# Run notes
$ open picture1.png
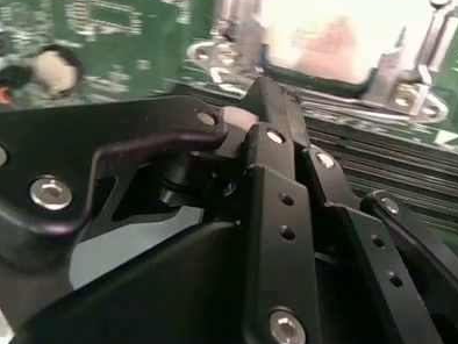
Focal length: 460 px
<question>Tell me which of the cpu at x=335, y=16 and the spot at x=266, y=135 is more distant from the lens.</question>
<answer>The cpu at x=335, y=16.</answer>
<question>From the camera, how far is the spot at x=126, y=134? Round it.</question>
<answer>~9 cm.</answer>
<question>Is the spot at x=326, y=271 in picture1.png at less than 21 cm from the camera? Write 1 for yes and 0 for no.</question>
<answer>1</answer>
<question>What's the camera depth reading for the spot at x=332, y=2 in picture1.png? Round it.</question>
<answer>~15 cm.</answer>
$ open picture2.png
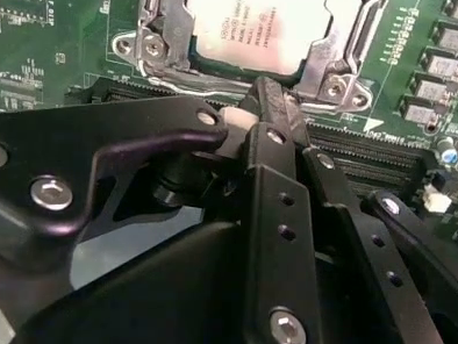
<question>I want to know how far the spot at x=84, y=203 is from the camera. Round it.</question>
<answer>~7 cm.</answer>
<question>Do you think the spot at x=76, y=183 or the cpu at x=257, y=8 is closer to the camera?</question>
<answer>The spot at x=76, y=183.</answer>
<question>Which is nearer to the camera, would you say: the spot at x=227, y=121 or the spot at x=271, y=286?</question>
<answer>The spot at x=271, y=286.</answer>
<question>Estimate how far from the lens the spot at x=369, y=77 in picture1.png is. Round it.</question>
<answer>~17 cm.</answer>
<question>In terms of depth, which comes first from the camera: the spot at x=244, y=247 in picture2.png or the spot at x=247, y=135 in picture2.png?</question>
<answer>The spot at x=244, y=247 in picture2.png.</answer>
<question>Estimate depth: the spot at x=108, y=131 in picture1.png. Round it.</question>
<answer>~9 cm.</answer>
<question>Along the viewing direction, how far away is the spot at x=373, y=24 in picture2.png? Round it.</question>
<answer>~16 cm.</answer>
